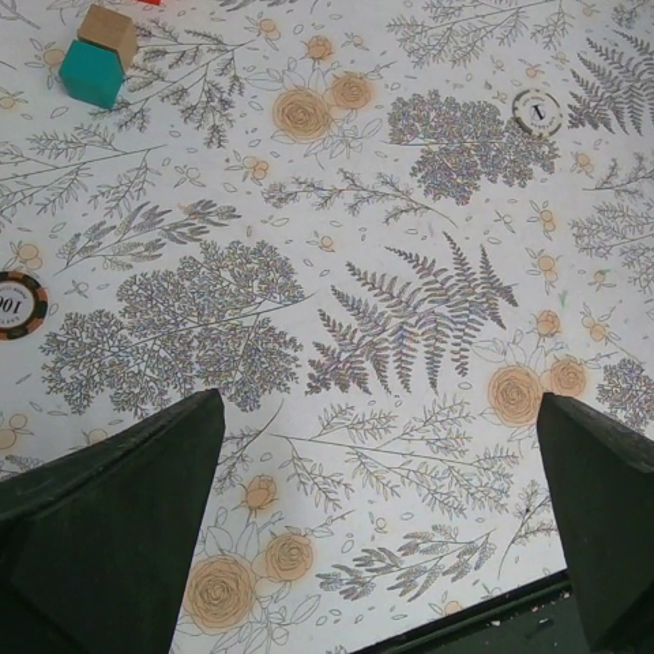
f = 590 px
After applying np.flipud to the image, which would appear higher, the poker chip near (6,299) or the round token near (536,105)? Answer: The poker chip
Would the teal cube near (90,68) appear on the left or right if this photo were shown unmirrored? Answer: Left
After a quarter turn clockwise, is the poker chip near (6,299) below or above the round token near (536,105)? Answer: Above
If I'm looking into the lens and want the round token near (536,105) moved next to the teal cube near (90,68), do I move it to my right or left? Answer: Right
